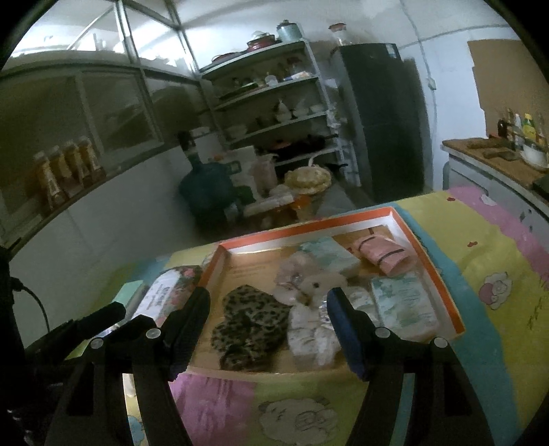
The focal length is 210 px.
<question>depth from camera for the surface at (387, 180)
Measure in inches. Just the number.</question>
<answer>66.0</answer>
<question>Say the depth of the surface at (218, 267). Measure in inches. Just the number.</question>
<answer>13.5</answer>
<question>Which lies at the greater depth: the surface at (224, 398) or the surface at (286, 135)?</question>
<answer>surface at (286, 135)</answer>
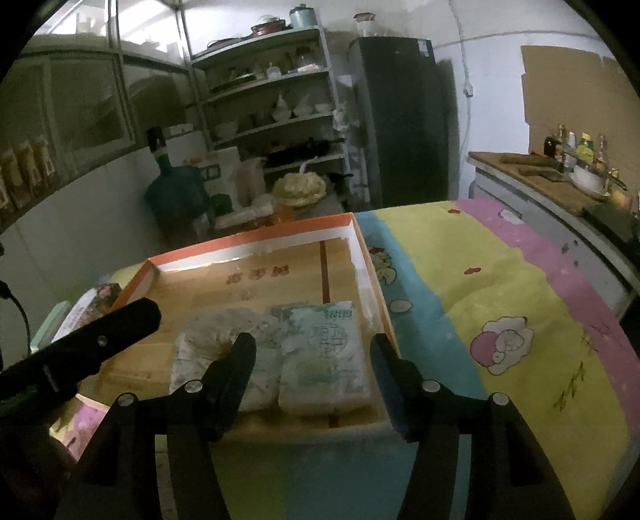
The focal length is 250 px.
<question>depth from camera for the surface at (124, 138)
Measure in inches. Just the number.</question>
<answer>30.3</answer>
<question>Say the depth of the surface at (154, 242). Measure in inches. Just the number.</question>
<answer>34.7</answer>
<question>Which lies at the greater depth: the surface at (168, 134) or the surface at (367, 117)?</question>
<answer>surface at (367, 117)</answer>
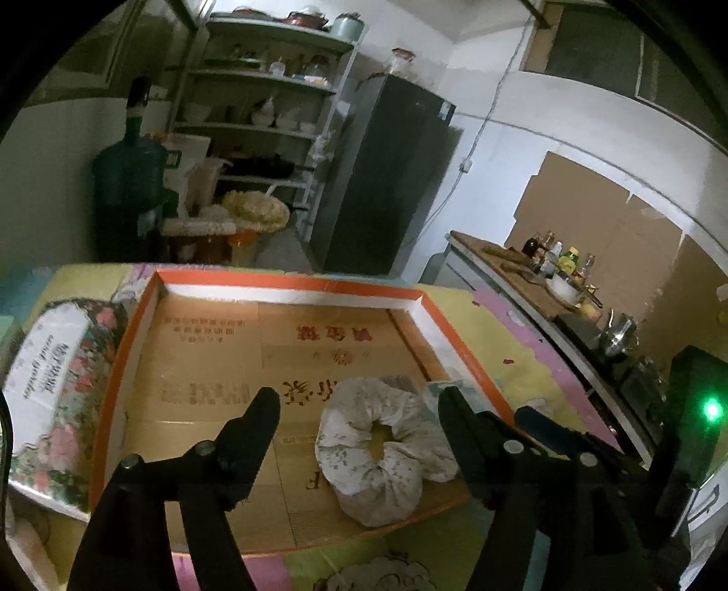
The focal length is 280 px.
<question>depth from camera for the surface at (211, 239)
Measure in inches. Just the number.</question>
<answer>29.9</answer>
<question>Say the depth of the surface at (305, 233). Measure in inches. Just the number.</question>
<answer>86.2</answer>
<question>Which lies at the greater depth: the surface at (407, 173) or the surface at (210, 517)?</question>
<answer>surface at (407, 173)</answer>
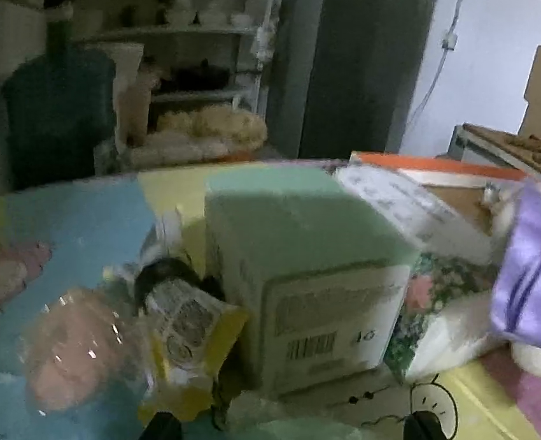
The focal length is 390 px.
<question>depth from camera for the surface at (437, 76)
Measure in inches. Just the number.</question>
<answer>78.4</answer>
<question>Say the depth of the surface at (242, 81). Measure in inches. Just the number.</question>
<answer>79.7</answer>
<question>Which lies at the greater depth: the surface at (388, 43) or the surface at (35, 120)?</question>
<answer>surface at (388, 43)</answer>
